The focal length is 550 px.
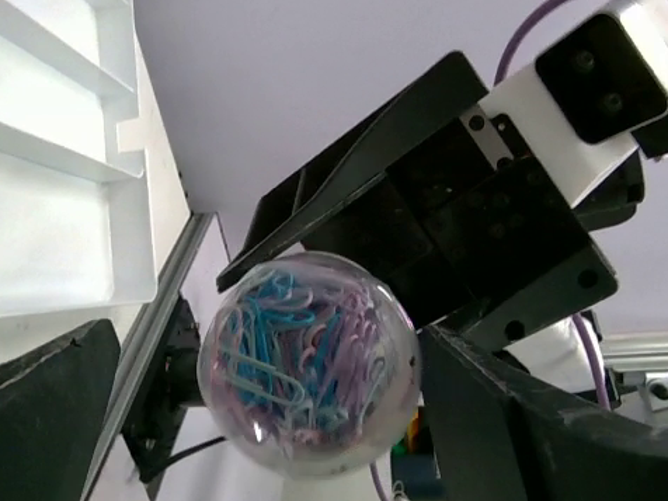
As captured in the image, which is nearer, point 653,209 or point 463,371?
point 463,371

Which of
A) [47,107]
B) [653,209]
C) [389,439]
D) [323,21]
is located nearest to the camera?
[389,439]

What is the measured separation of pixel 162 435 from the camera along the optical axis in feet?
1.731

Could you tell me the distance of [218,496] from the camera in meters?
0.703

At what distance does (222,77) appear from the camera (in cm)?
67.6

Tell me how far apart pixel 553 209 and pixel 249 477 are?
766 millimetres

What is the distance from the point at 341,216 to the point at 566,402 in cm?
15.5

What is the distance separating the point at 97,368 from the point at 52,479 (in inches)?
1.25

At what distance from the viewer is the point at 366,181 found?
201 millimetres

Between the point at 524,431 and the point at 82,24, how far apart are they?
0.499 metres

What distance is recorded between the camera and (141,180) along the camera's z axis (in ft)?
1.551

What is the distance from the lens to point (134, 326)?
51.4 centimetres

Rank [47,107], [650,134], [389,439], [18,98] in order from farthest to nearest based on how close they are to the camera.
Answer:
[47,107], [18,98], [650,134], [389,439]

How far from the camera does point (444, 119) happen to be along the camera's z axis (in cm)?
20.6

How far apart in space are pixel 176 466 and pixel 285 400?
19.72 inches

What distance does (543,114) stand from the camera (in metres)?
0.219

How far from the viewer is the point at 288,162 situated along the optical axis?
0.744 m

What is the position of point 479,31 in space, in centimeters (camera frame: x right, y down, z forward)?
(16.4, -25.0, 65.3)

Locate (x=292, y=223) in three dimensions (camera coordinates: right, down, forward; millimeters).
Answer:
(-14, -9, 186)

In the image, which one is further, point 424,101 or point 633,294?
point 633,294

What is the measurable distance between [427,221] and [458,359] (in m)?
0.121

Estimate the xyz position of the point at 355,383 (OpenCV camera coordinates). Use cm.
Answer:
(0.5, 3.4, 13.9)

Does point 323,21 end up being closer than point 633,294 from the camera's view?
Yes
